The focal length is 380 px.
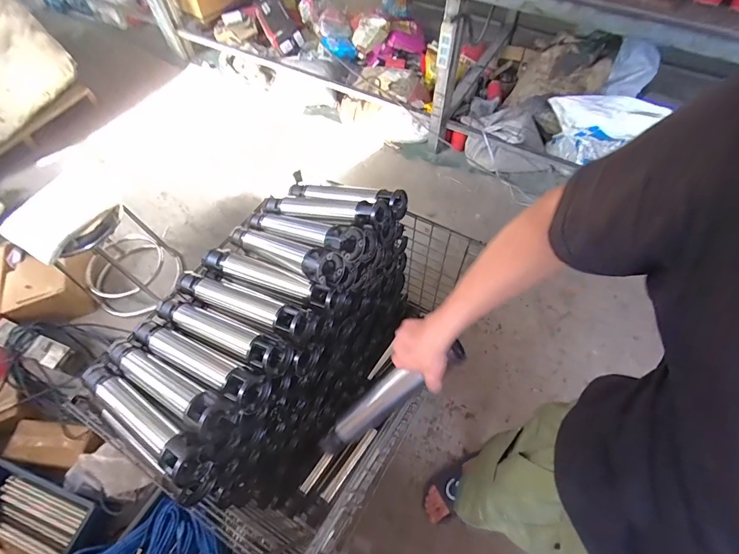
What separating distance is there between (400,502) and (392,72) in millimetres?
2329

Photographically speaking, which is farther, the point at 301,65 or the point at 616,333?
the point at 301,65

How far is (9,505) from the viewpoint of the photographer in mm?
1224

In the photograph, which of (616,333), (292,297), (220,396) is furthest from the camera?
(616,333)

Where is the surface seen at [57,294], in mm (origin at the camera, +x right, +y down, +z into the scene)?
(-1241, 71, 1497)

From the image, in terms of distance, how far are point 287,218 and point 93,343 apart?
4.040ft

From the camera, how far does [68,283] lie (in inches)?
59.37

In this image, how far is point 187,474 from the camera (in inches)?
24.97

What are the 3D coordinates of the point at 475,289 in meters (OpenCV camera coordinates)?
(0.136, 0.016, 0.485)

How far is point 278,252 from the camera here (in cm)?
86.8

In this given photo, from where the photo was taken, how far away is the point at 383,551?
121.8 centimetres

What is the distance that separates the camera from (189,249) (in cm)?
188.6

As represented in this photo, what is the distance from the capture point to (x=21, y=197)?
2.084m

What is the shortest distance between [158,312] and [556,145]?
1965 millimetres

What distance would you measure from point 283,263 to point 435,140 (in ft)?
4.957

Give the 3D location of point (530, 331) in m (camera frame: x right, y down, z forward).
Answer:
(0.689, 0.234, 1.609)

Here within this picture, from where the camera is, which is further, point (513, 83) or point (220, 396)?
point (513, 83)

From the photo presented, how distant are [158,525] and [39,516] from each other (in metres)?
0.493

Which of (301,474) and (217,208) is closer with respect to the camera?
(301,474)

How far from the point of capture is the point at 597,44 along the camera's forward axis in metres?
2.203

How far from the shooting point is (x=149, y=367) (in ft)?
2.543

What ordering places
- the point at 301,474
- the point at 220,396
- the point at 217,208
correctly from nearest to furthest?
the point at 220,396, the point at 301,474, the point at 217,208

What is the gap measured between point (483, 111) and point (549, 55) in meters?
0.484
